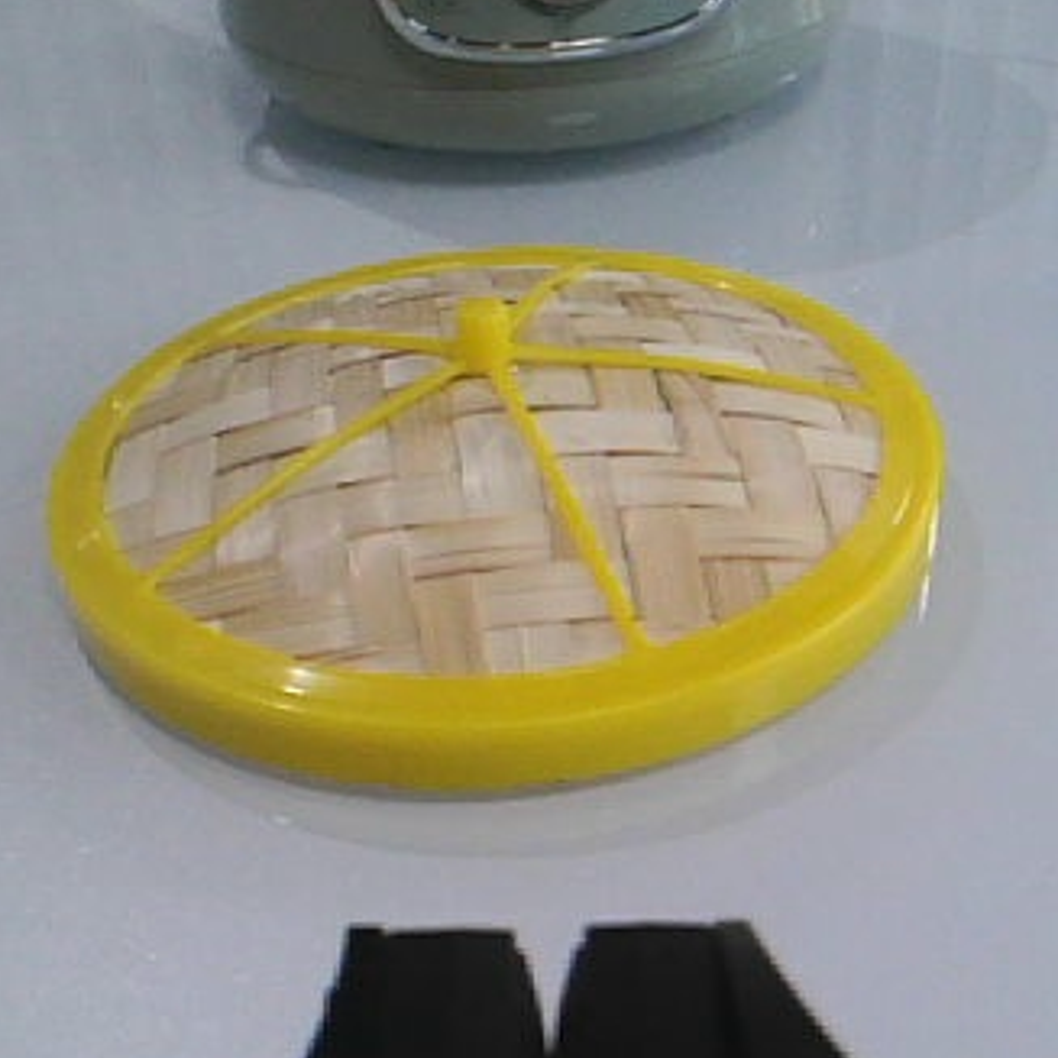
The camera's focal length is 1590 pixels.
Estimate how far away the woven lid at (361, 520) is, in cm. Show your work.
Physical size ~ 21.0 cm
Edge pixels: (50, 520), (939, 520)
Size in the image = 939 - 50 = 889 px
Distance = focal length * physical size / size in the image = 1590 * 21.0 / 889 = 37.6 cm
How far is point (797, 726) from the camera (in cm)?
34.2
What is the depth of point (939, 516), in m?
0.401
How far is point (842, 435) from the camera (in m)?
0.386
